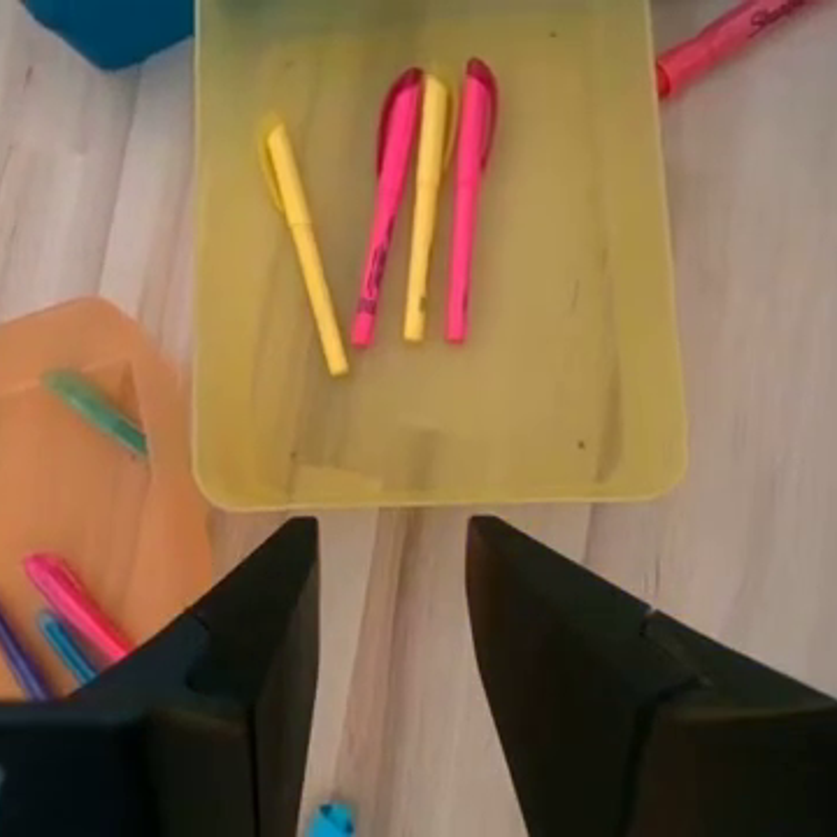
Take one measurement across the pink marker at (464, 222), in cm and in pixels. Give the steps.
True span ≈ 13.5 cm
Edge pixels: (449, 341), (485, 64)
Span in the image = sqrt((485 - 449)^2 + (341 - 64)^2) = 279 px
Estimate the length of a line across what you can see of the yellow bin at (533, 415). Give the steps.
True span ≈ 21.3 cm
Edge pixels: (198, 254), (668, 254)
Span in the image = 668 - 198 = 470 px
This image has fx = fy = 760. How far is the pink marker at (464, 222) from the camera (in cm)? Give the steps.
Depth = focal length * true span / span in the image = 760 * 13.5 / 279 = 36.8 cm
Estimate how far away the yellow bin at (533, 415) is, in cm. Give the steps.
Depth = focal length * true span / span in the image = 760 * 21.3 / 470 = 34.4 cm
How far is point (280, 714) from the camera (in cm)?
7.2
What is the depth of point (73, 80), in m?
0.41
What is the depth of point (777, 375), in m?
0.33
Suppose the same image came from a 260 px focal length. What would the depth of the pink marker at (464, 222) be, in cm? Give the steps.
Depth = focal length * true span / span in the image = 260 * 13.5 / 279 = 12.6 cm
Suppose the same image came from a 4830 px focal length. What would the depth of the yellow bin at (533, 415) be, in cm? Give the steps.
Depth = focal length * true span / span in the image = 4830 * 21.3 / 470 = 218.9 cm
